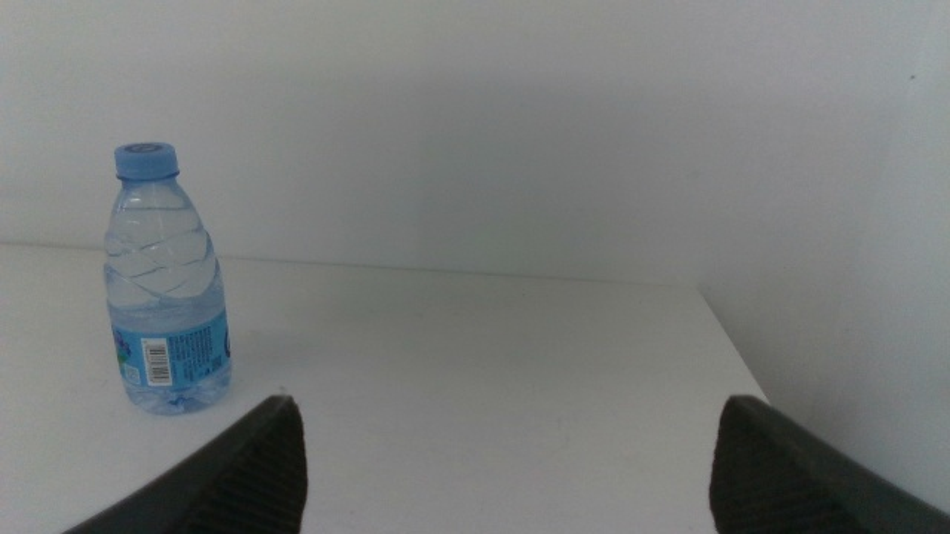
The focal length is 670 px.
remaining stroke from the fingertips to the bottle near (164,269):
26.3 cm.
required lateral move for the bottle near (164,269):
Left.
